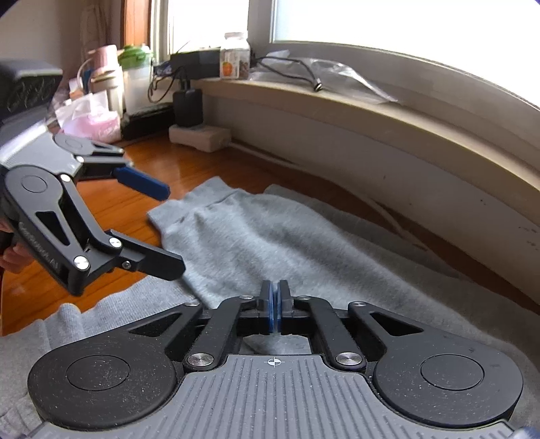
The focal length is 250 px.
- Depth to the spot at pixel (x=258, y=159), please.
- around 38.2 centimetres
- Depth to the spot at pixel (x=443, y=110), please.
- around 26.4 centimetres
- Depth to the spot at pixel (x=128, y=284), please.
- around 18.4 centimetres
